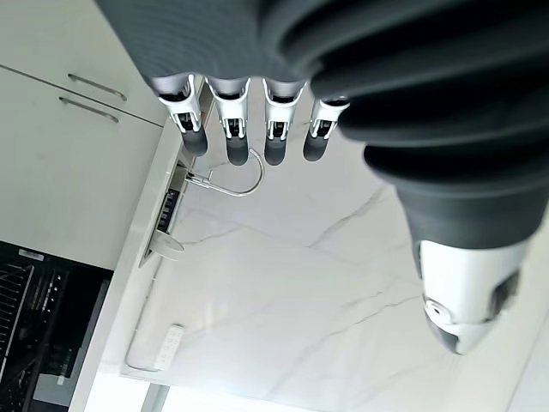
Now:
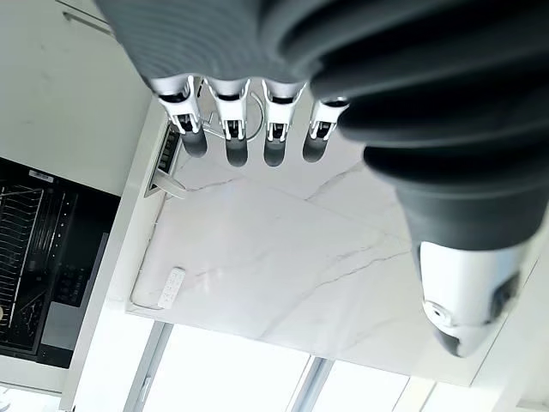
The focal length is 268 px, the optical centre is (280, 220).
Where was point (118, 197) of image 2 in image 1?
[111, 271]
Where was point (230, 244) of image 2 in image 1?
[230, 297]
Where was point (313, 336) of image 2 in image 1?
[321, 393]
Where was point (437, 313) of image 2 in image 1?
on the gripper
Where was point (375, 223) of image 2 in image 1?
[381, 269]
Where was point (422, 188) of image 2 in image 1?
on the gripper
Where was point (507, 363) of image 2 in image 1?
out of view
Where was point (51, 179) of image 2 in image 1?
[42, 257]
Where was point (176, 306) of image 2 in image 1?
[174, 367]
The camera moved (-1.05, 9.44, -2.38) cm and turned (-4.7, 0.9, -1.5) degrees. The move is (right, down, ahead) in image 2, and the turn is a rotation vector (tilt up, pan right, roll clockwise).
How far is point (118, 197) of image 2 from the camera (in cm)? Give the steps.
Same point in image 1: (111, 271)
Lens distortion: small
With the camera's turn undone = (111, 271) rotated by (4.7, -0.9, 1.5) degrees = (106, 244)
Disparity in y = 244 - 197 = 47 px
Pixels from centre = 244 - 220 = 24 px
Depth = (focal length * move down - pixels from centre * move ahead) / disparity = (268 * 9.44 - 24 * (-2.38)) / 47 = (2529.92 - (-57.12)) / 47 = 2587.04 / 47 = 55.0 cm
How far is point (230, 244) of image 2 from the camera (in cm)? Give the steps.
Same point in image 1: (230, 297)
Lens distortion: small
With the camera's turn undone = (230, 297) rotated by (4.7, -0.9, 1.5) degrees = (225, 273)
Disparity in y = 273 - 244 = 29 px
Pixels from centre = 273 - 220 = 53 px
Depth = (focal length * move down - pixels from centre * move ahead) / disparity = (268 * 9.44 - 53 * (-2.38)) / 29 = (2529.92 - (-126.14)) / 29 = 2656.06 / 29 = 91.6 cm
